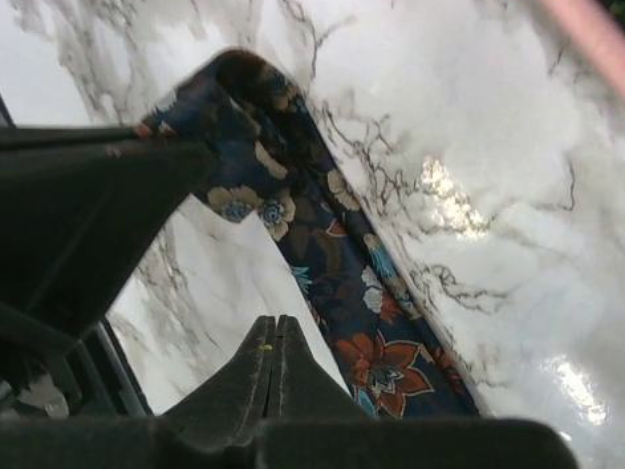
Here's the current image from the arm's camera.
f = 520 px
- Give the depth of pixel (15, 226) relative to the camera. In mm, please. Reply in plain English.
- From where the picture was taken, pixel (15, 226) is about 151 mm away.
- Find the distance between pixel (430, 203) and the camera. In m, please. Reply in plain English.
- The range from the camera to pixel (430, 203) is 0.189 m.
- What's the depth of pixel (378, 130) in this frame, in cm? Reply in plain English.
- From the lens, pixel (378, 130) is about 19.7 cm away.
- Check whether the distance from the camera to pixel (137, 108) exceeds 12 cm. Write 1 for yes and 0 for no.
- 1
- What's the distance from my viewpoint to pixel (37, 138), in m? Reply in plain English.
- Pixel (37, 138) is at a depth of 0.160 m.
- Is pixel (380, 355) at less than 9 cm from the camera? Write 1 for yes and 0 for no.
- 0
